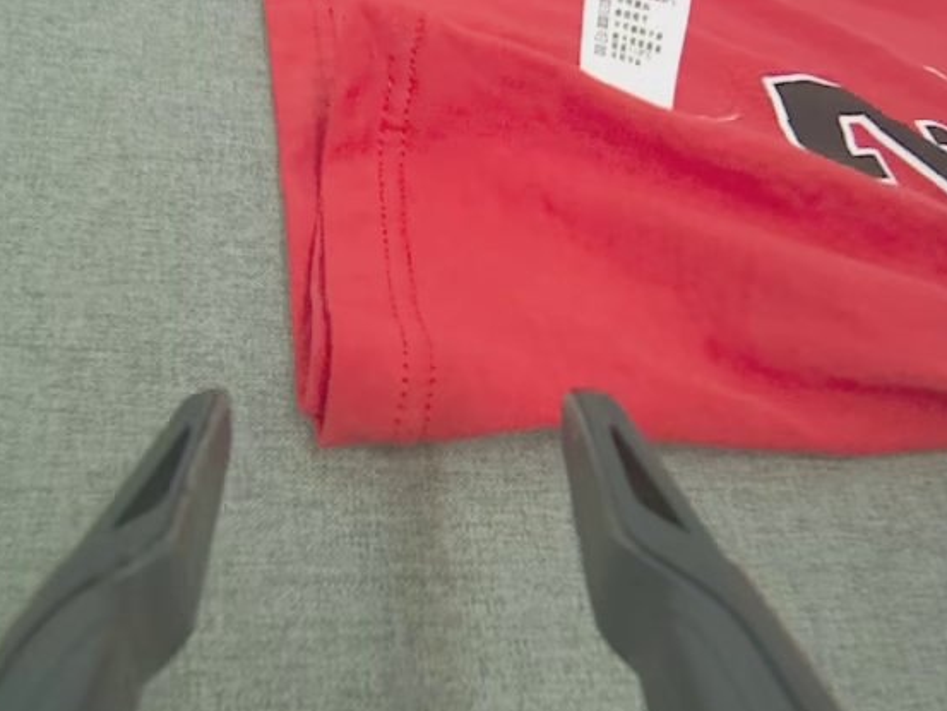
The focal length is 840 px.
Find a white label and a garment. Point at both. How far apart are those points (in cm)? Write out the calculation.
White label: at (636, 4), depth ≈ 18.4 cm
Garment: at (757, 184), depth ≈ 18.5 cm
Gap in the image plane ≈ 4.8 cm
Depth gap = 18.5 - 18.4 = 0.1 cm
Distance = √(gap in the image plane² + depth gap²) = √(4.8² + 0.1²) = 4.8 cm
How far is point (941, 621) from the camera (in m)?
0.154
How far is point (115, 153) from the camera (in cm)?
17.5
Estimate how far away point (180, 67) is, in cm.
19.4
